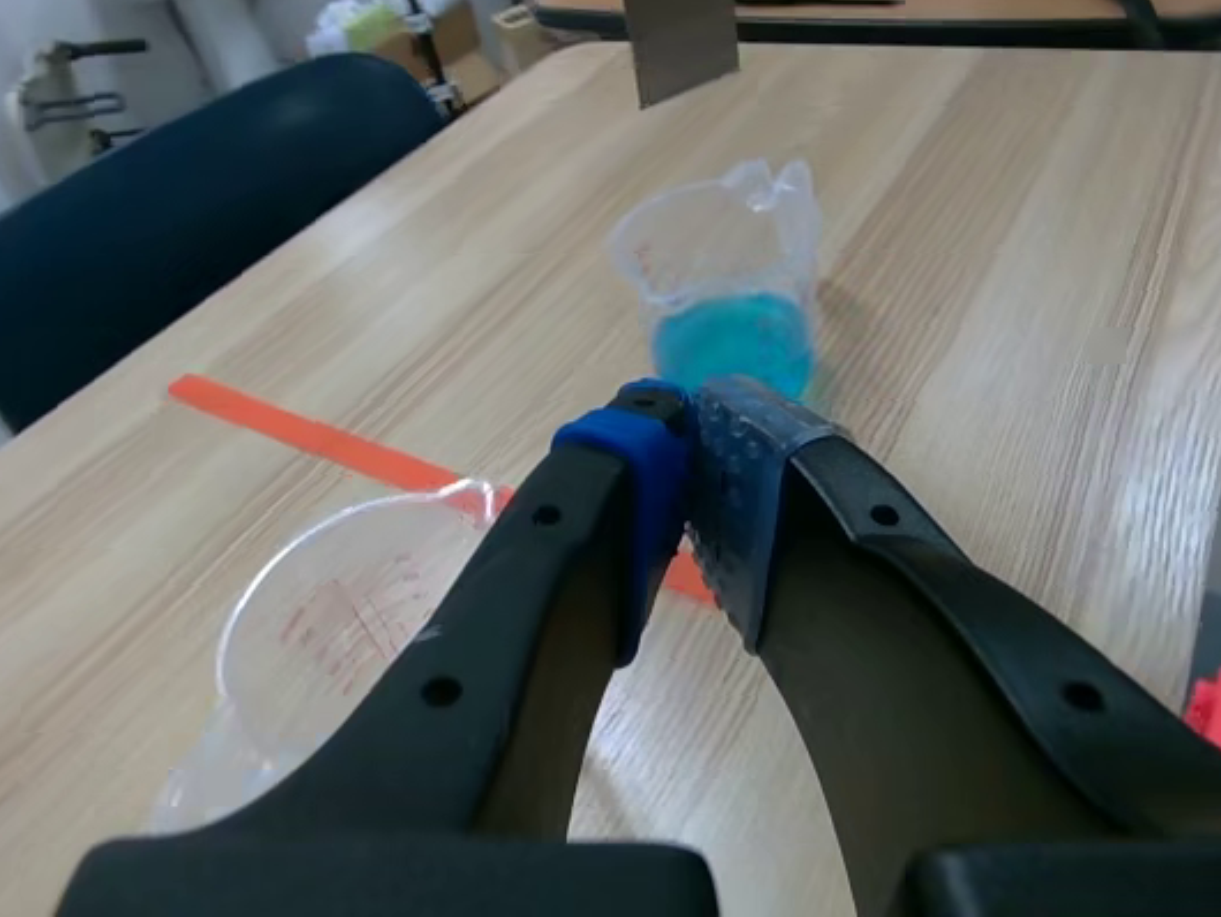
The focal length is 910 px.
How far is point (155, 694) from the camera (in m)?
0.370
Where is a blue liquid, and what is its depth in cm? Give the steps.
Position in the image: (740, 335)
Endpoints: (653, 334), (811, 348)
Span in pixels = sqrt((811 - 653)^2 + (348 - 334)^2) = 159 px
True span: about 7.3 cm
Depth = focal length * true span / span in pixels = 910 * 7.3 / 159 = 41.8 cm
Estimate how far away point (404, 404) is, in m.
0.489
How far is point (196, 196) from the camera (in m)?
0.696
